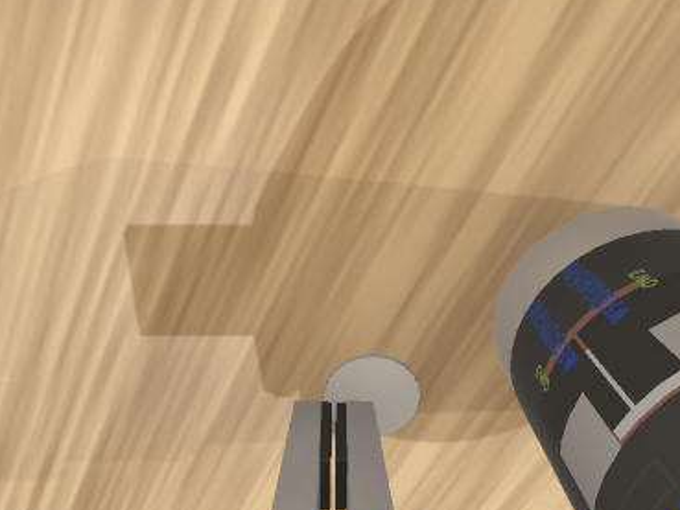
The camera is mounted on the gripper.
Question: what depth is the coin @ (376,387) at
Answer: 13 centimeters

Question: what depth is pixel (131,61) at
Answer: 10 centimeters

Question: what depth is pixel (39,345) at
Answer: 12 centimeters

